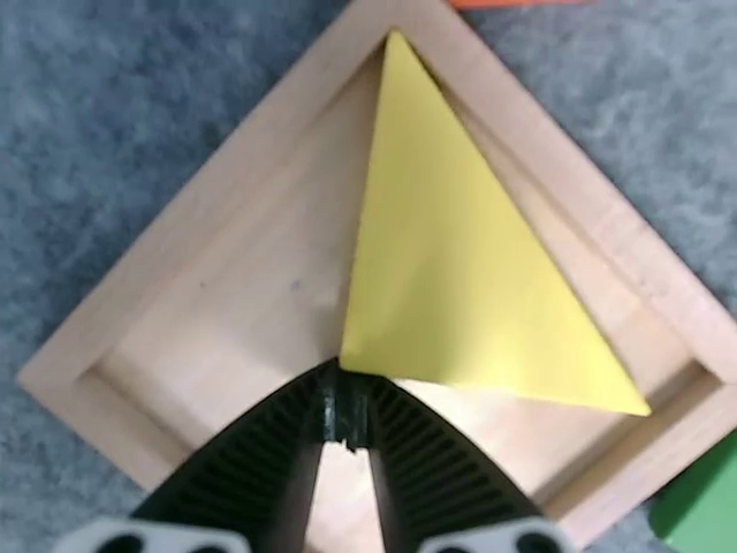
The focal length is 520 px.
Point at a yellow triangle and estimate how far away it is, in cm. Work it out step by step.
Position in the image: (460, 255)
Opposite edges: (342, 342), (524, 221)
Size in pixels = sqrt((524 - 342)^2 + (342 - 221)^2) = 219 px
Real size ≈ 4.6 cm
Depth = focal length * real size / size in pixels = 520 * 4.6 / 219 = 10.9 cm
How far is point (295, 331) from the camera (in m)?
0.121
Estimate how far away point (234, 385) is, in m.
0.124
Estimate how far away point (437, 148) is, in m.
0.104
